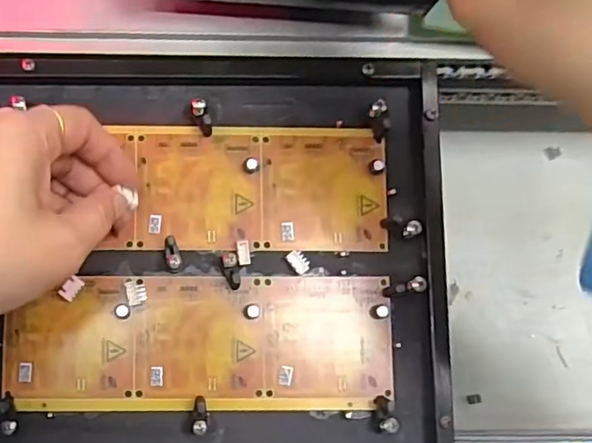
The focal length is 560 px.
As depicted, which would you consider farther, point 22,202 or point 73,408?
point 73,408

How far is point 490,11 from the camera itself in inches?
8.58

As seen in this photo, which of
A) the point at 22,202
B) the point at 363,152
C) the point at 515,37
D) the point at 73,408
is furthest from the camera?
the point at 363,152

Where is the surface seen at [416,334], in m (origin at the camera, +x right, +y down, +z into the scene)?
(0.065, 0.064, 0.324)

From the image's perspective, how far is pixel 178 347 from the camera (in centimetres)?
29.6

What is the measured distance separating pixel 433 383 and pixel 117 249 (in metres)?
0.188

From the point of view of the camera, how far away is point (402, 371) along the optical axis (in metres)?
0.321

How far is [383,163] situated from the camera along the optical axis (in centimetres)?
33.7

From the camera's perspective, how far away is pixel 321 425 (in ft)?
1.000

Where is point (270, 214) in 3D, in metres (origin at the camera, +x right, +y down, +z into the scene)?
(-0.016, -0.003, 0.323)

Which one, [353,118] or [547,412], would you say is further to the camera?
[547,412]

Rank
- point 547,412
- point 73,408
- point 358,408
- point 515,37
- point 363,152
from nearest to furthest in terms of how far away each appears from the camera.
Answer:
point 515,37 → point 73,408 → point 358,408 → point 363,152 → point 547,412

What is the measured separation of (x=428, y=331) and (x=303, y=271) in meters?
0.075

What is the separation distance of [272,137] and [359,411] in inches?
6.37

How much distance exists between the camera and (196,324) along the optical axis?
0.300 m

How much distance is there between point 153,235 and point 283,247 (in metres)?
0.074

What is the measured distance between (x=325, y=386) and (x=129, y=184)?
153 mm

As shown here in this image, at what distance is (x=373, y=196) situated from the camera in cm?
33.8

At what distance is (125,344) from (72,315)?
0.034 metres

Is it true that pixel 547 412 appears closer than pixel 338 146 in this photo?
No

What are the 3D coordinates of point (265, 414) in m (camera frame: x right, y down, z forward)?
(-0.017, 0.107, 0.300)

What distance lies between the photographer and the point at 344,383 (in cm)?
31.2

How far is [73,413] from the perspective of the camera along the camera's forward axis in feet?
0.902
